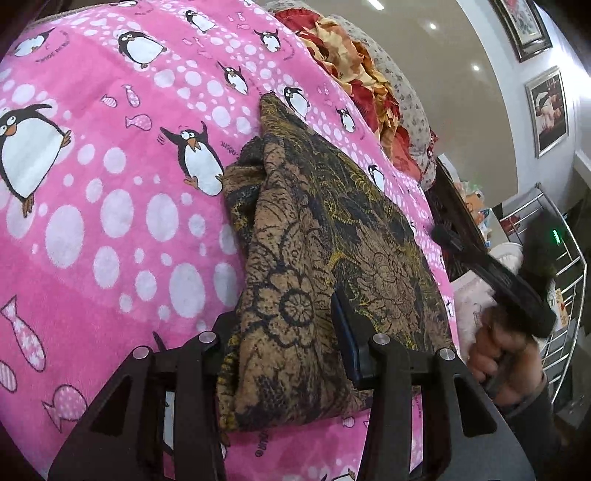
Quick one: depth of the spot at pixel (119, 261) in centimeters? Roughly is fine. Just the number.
7
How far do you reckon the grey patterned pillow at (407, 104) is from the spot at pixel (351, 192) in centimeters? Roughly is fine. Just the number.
105
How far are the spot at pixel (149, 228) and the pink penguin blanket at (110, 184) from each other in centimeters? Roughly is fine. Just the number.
3
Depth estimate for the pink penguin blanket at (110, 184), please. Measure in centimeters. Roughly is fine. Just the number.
8
